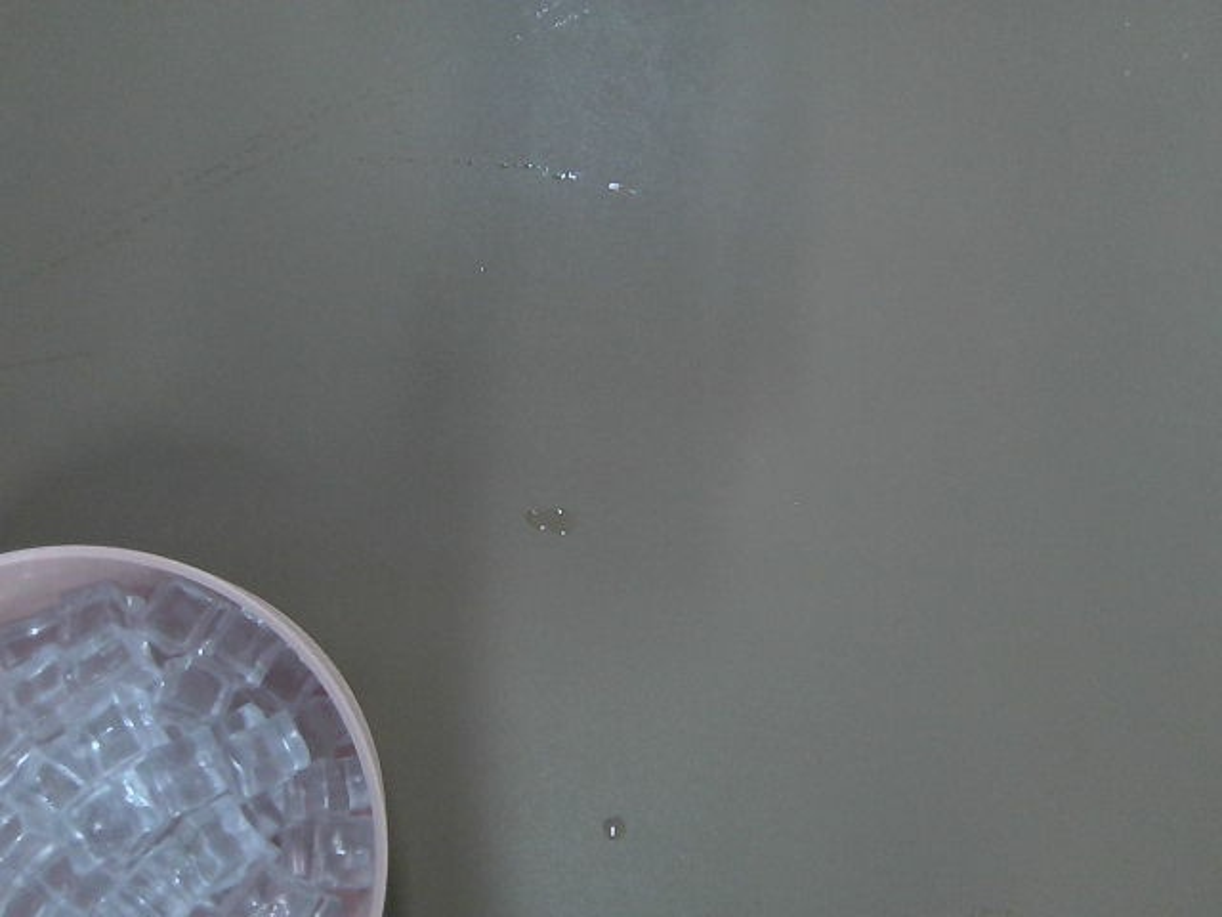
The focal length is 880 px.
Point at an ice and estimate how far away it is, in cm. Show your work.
Position in the image: (270, 753)
Endpoints: (252, 727), (280, 781)
Size in pixels = √((280 − 252)² + (781 − 727)²) = 61 px
Actual size ≈ 2.2 cm
Distance from the camera = focal length × actual size / size in pixels = 880 × 2.2 / 61 = 31.7 cm
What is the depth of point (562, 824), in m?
0.376
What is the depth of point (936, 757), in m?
0.387
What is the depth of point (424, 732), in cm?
37.6
